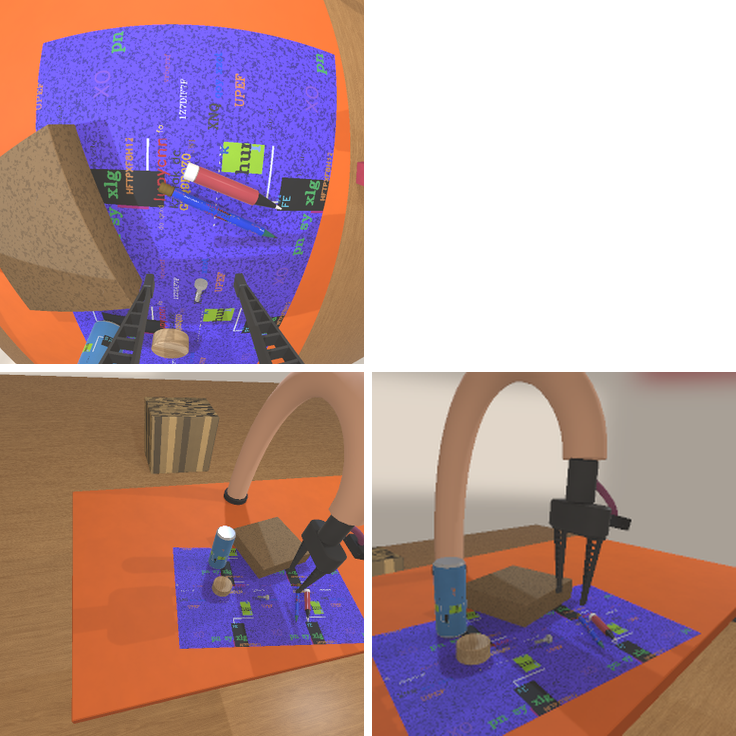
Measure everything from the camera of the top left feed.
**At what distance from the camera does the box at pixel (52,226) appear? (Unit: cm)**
15.5 centimetres

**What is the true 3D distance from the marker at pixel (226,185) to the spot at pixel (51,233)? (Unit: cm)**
16.2 centimetres

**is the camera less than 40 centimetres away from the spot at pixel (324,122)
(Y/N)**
Y

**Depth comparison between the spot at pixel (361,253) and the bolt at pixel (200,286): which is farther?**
the spot at pixel (361,253)

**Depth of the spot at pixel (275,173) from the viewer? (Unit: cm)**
18.5 centimetres

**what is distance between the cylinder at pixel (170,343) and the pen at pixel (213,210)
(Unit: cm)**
19.8 centimetres

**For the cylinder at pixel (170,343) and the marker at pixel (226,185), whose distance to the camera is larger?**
the cylinder

